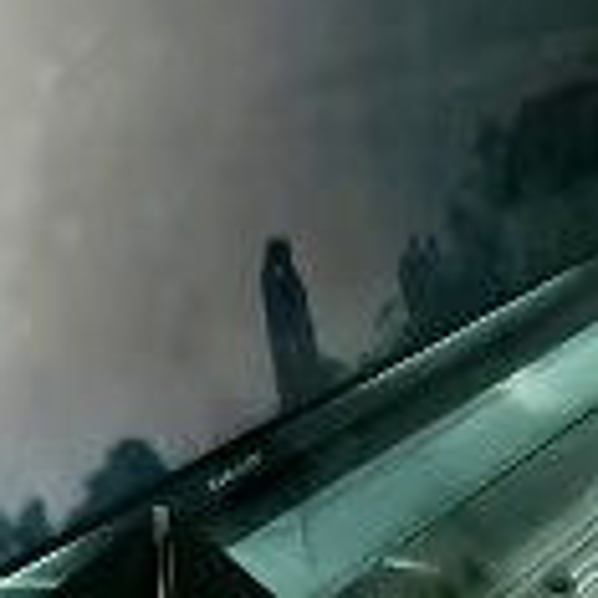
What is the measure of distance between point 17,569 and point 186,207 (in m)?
0.141

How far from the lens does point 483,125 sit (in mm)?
567

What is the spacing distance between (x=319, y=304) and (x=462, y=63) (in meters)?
0.139

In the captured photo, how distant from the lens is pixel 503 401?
1.855 ft

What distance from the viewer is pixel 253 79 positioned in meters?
0.464

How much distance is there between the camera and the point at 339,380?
49.6 centimetres

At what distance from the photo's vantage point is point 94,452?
0.407m

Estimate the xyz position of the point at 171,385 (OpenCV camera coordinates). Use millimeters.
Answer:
(-45, 31, 432)

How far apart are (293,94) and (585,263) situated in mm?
215

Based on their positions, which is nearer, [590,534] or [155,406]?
[155,406]

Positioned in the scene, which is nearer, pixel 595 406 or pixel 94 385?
pixel 94 385

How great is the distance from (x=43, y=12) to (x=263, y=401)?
16.4 cm

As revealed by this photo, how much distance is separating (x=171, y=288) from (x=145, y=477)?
6.7 cm

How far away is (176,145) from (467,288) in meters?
0.177

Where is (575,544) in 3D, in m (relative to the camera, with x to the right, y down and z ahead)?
(0.129, 0.116, 0.589)

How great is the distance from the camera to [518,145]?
588 millimetres

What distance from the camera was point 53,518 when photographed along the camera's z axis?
393mm

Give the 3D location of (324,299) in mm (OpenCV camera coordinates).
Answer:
(10, 0, 491)

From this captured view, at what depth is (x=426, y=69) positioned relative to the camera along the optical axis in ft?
1.763

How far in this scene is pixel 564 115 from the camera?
2.019 ft

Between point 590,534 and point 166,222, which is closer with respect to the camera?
point 166,222
